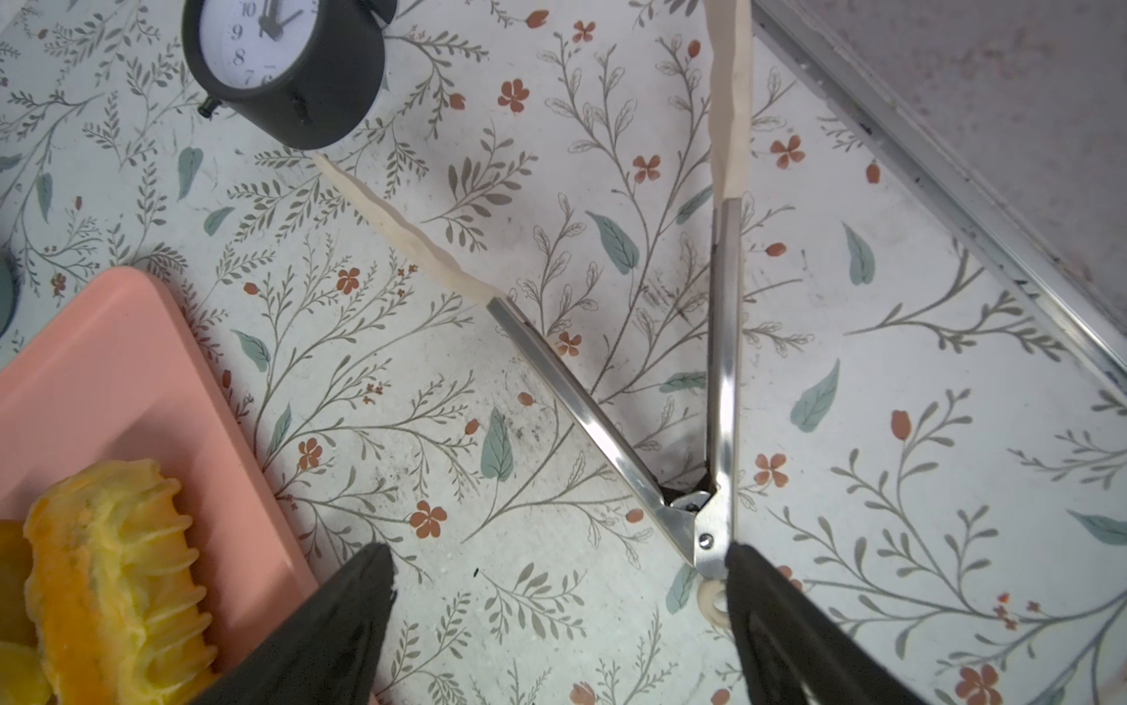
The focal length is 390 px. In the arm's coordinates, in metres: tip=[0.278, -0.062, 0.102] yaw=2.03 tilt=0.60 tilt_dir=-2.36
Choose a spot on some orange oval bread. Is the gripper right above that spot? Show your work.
Orange oval bread: at (111, 593)
Spot straight below the gripper: (597, 478)
Offset right in the picture: about -0.212 m
Offset up in the picture: about -0.045 m
Picture right, in the arm's axes = (cos(yaw), sin(yaw)) = (cos(2.03), sin(2.03)) = (-0.443, 0.896)
Picture up, in the arm's axes = (-sin(yaw), cos(yaw)) = (-0.896, -0.443)
Move = offset right * picture right + offset up * picture up = -0.212 * (-0.443, 0.896) + (-0.045) * (-0.896, -0.443) = (0.134, -0.170) m
Target = tip + move = (0.278, -0.062) + (0.134, -0.170) = (0.412, -0.232) m
Distance to move = sqrt(0.134^2 + (-0.170)^2) = 0.216 m
Lined up (within 0.02 m)? 0.216 >= 0.02, so no
